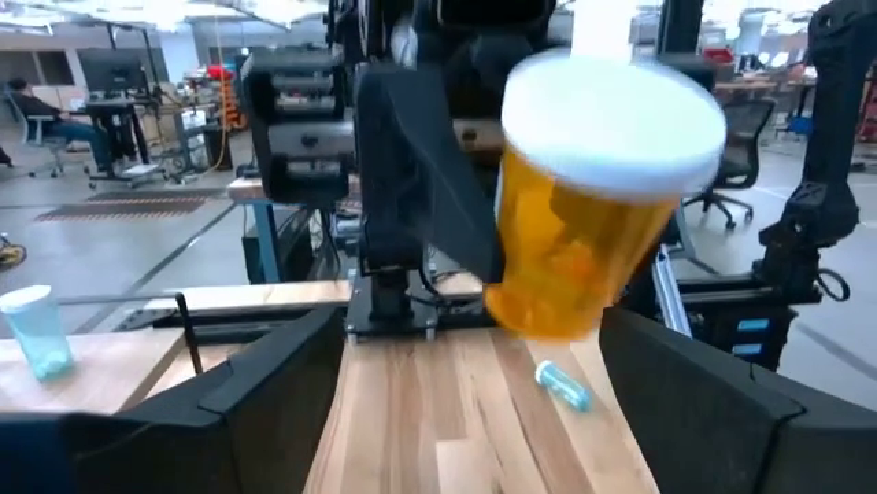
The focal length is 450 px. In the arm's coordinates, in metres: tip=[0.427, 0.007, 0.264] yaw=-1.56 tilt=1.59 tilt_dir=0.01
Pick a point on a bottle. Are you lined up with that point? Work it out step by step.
Bottle: pixel (591, 206)
Going straight down, the gripper lands: below the picture
Gap right in the picture ≈ 0.020 m
Gap up in the picture ≈ -0.012 m (measured parallel to the ground, though from here the point appears above the landing spot)
Picture right, in the arm's axes = (cos(yaw), sin(yaw)) = (cos(-1.56), sin(-1.56)) = (0.011, -1.000)
Picture up, in the arm's axes = (-sin(yaw), cos(yaw)) = (1.000, 0.011)
Move = gap right × picture right + gap up × picture up = 0.020 × (0.011, -1.000) + (-0.012) × (1.000, 0.011) = (-0.012, -0.020) m
New position = tip + move = (0.427, 0.007) + (-0.012, -0.020) = (0.415, -0.013) m
Length of the move = √((-0.012)² + (-0.020)²) = 0.023 m
Lined up (within 0.02 m)? 0.023 ≥ 0.02, so no
